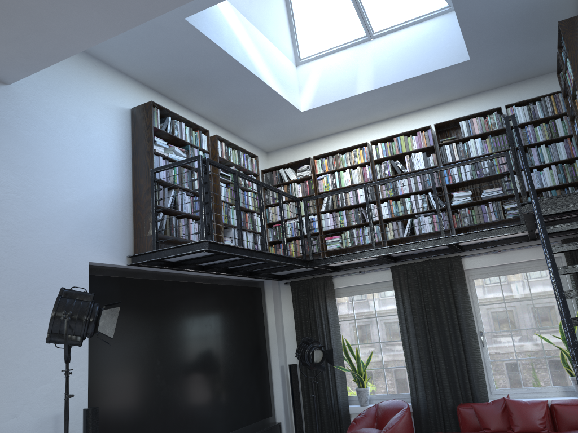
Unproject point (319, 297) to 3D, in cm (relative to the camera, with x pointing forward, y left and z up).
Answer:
(720, -44, -146)

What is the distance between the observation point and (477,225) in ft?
20.5

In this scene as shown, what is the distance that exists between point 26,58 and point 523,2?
179 inches

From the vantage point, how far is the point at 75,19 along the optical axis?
3.42m

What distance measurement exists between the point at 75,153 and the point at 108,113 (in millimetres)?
685

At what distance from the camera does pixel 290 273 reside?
7.47 m

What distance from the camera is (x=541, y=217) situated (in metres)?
3.34

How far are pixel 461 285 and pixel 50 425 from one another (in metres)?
4.78

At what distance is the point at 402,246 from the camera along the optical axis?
596 cm

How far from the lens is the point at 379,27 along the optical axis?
21.2ft

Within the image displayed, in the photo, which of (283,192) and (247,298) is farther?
(247,298)

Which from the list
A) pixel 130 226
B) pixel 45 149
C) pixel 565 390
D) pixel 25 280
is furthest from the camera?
pixel 565 390

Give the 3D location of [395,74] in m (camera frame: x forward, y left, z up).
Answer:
(6.31, -1.35, 1.54)

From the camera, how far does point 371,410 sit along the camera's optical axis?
6343 mm

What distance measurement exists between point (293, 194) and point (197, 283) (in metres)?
2.20

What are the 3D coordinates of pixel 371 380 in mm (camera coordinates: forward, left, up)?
(6877, -1129, -2530)

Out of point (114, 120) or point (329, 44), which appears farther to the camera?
point (329, 44)

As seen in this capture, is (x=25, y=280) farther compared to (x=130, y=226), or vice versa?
(x=130, y=226)

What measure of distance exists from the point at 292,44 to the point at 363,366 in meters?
4.48

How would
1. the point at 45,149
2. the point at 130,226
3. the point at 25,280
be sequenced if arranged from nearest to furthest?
the point at 25,280, the point at 45,149, the point at 130,226

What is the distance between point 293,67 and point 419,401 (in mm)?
4664

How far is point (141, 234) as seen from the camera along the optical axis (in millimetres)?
4994

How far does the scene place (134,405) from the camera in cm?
475
